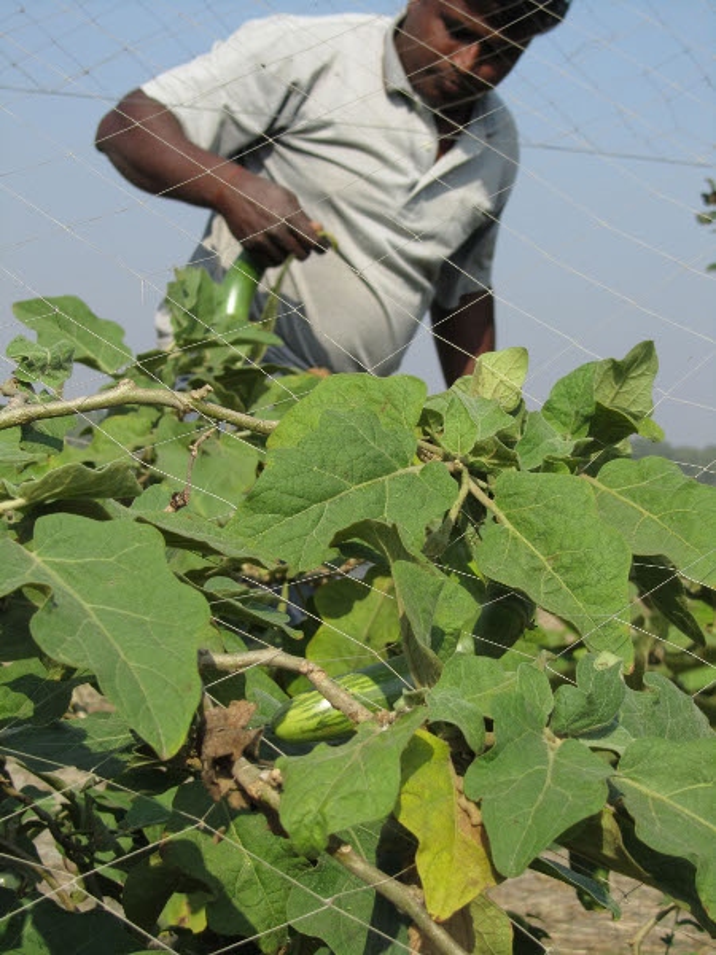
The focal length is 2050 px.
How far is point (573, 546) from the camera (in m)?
1.604
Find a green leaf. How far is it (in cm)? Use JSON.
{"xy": [339, 489], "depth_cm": 161.5}
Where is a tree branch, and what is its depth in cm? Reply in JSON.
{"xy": [295, 667], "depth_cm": 152.5}
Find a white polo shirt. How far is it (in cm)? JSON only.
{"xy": [350, 177], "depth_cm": 277.4}
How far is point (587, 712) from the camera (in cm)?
149.8
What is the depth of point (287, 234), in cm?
243.9
